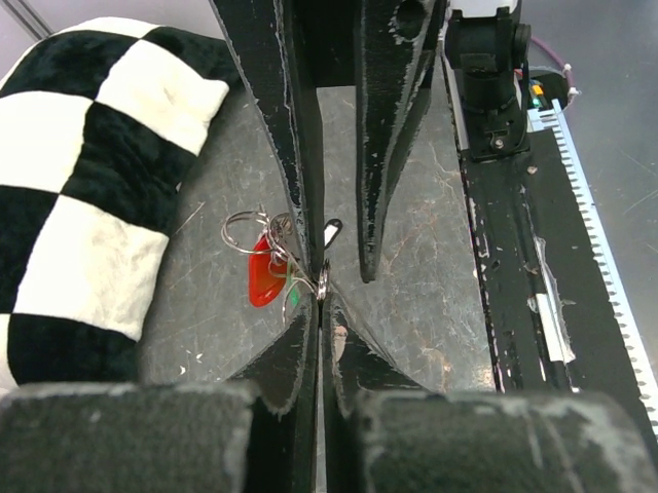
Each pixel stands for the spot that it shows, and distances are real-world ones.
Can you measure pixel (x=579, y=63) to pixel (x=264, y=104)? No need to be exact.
roughly 618mm
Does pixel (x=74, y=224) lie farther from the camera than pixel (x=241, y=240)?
no
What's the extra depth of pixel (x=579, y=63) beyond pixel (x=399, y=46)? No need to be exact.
roughly 477mm
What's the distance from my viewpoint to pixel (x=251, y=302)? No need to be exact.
roughly 541mm
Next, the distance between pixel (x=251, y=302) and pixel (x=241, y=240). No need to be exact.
roughly 101mm
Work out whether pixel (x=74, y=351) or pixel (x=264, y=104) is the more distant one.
pixel (x=74, y=351)
